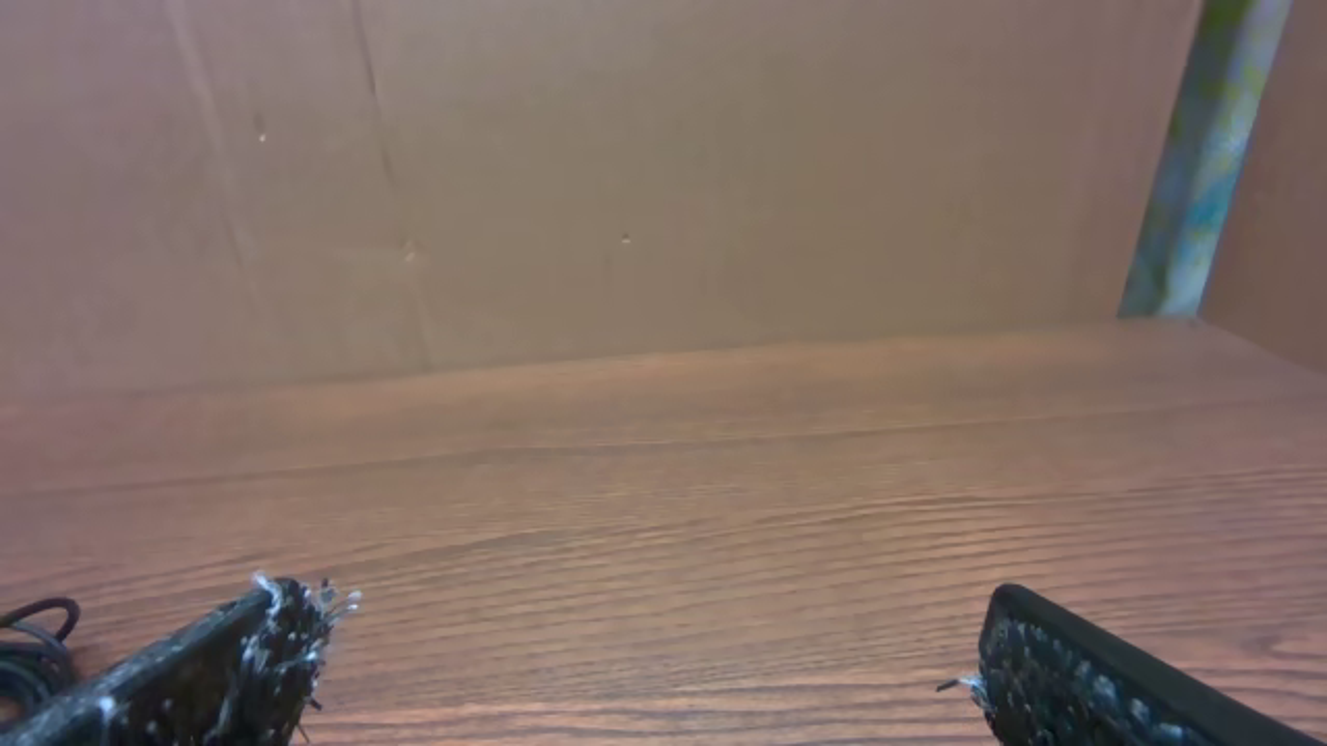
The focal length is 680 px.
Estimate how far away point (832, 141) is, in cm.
57.1
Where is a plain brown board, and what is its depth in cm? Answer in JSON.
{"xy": [708, 175], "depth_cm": 57.9}
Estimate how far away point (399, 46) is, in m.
0.526
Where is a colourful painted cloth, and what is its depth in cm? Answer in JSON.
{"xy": [1213, 162], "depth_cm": 59.3}
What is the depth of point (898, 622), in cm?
33.0
